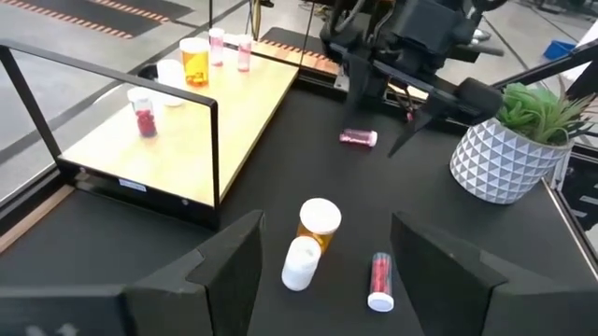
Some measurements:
**Question:** In which direction and by how much should the end effector translate sideways to align with the black post at <15, 75>?
**Answer:** The arm's lateral step to align the jaws with the black post at <15, 75> is 27.6 cm left.

**Question:** What's the along-axis gap between the gripper tips and the white cap at <320, 216>?
**Answer:** Only counting the approach direction, the white cap at <320, 216> is forward of the fingertip plane by 19.8 cm.

**Question:** Find the distance between the black post at <15, 75> and the camera.
**Answer:** The z-distance from the camera to the black post at <15, 75> is 27.8 cm.

